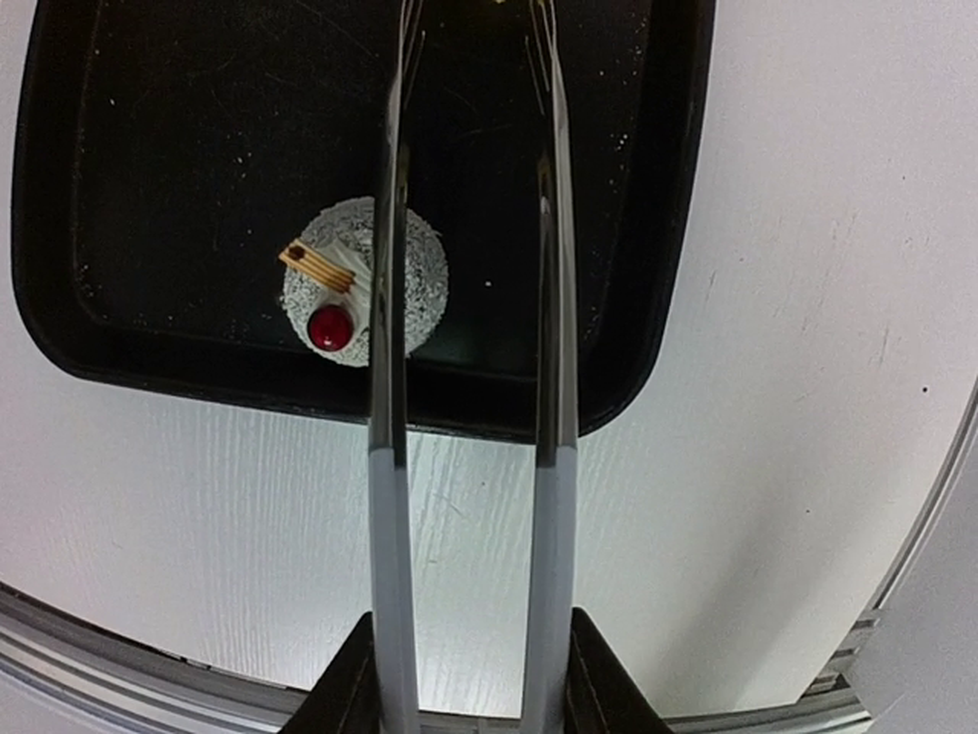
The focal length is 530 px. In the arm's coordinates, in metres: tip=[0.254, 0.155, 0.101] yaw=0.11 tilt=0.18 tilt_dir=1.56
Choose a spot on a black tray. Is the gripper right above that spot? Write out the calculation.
Black tray: at (153, 153)
Going straight down, the gripper lands at: (467, 427)
Gap right in the image ≈ -0.115 m
Gap up in the image ≈ 0.109 m
Image right, in the arm's axes = (cos(yaw), sin(yaw)) = (cos(0.11), sin(0.11)) = (0.994, 0.110)
Image up, in the arm's axes = (-sin(yaw), cos(yaw)) = (-0.110, 0.994)
Move = gap right · image right + gap up · image up = -0.115 · (0.994, 0.110) + 0.109 · (-0.110, 0.994) = (-0.126, 0.096) m
New position = tip + move = (0.254, 0.155) + (-0.126, 0.096) = (0.128, 0.251) m
Distance to move = √((-0.126)² + 0.096²) = 0.158 m
Lined up (within 0.02 m)? 0.158 ≥ 0.02, so no
